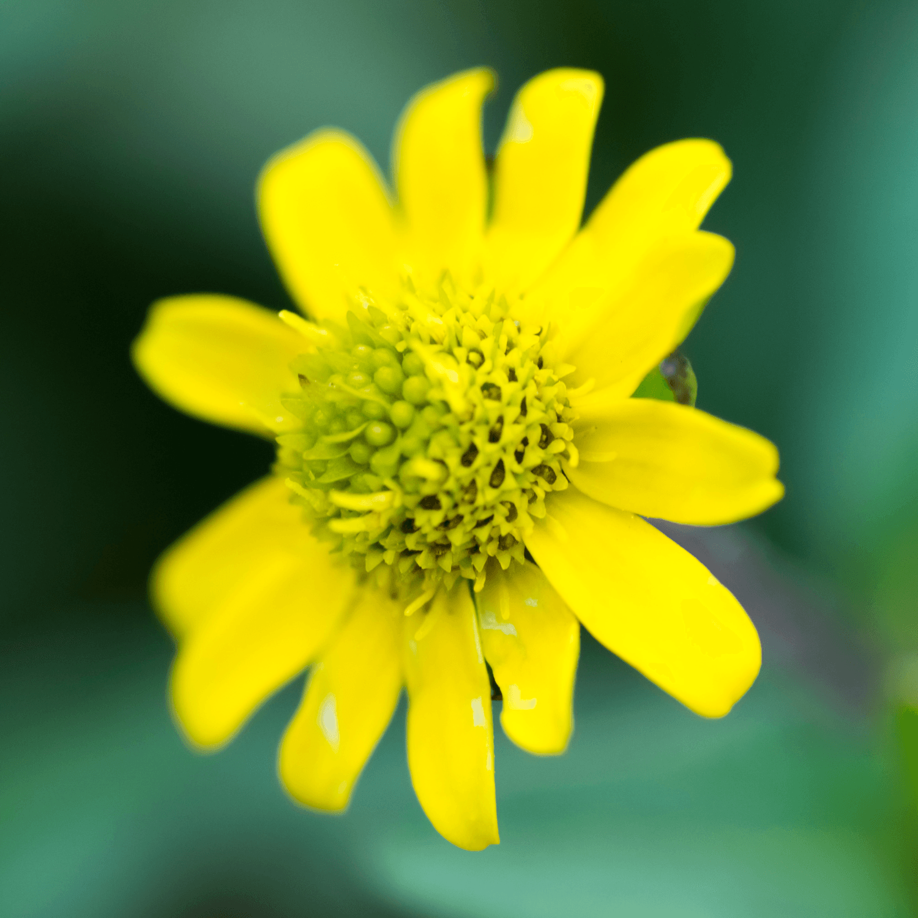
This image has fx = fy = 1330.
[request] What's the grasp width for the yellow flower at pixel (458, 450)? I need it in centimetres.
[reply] It measures about 2.1 centimetres.
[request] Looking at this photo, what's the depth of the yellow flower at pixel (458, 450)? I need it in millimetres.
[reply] The yellow flower at pixel (458, 450) sits about 35 millimetres away.
